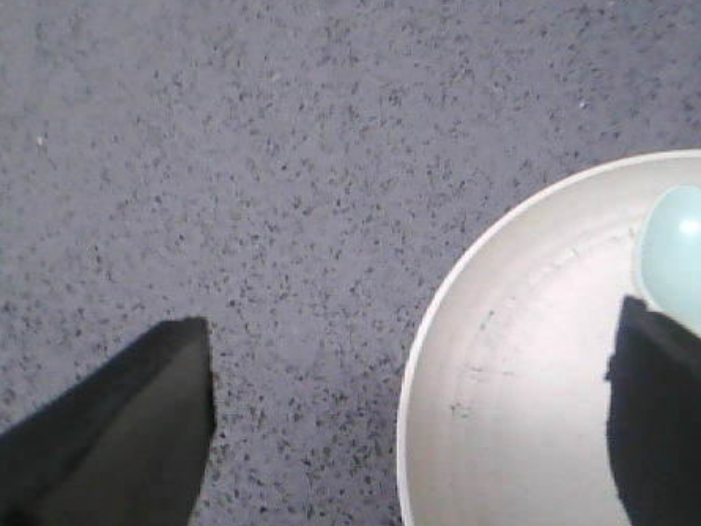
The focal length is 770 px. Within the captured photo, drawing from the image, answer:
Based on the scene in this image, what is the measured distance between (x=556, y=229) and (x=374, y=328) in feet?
0.253

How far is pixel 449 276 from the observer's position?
10.40 inches

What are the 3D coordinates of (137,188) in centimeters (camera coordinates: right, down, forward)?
(-9.4, -3.3, 34.8)

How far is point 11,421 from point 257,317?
9.7 centimetres

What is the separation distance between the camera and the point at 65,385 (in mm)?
310

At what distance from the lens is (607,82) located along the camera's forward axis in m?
0.319

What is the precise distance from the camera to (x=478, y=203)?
30.7cm

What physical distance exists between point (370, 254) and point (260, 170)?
67mm

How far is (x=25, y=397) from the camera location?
1.019 ft

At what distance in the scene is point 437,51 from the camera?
34.8cm

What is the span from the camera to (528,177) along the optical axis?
307 millimetres

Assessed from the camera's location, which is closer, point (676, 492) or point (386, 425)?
point (676, 492)

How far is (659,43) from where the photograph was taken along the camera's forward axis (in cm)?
32.2

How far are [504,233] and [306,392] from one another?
9.2cm

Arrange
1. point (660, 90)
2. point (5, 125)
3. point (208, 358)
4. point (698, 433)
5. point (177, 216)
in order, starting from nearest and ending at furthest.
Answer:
point (698, 433) → point (208, 358) → point (660, 90) → point (177, 216) → point (5, 125)

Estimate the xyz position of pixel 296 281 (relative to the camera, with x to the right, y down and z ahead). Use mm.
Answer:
(-21, 7, 309)

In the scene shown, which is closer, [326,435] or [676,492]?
[676,492]
